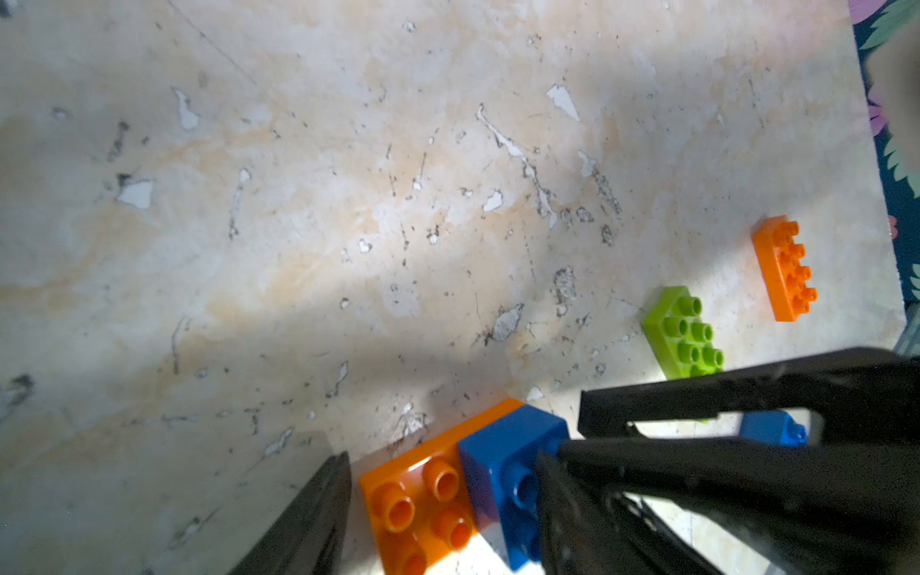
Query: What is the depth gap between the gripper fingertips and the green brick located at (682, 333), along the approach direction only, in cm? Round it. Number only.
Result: 6
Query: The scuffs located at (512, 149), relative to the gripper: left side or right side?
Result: right
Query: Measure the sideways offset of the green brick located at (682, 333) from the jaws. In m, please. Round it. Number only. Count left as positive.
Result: -0.11
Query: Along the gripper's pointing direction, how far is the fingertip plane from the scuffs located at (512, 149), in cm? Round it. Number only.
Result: 7
